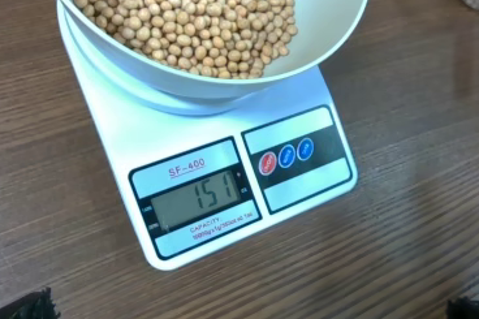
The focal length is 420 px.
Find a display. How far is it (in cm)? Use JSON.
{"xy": [199, 198], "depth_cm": 25.5}
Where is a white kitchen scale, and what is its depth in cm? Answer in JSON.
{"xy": [228, 163], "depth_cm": 26.3}
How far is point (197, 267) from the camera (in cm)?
26.4
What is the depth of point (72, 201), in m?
0.249
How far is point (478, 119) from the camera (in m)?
0.363
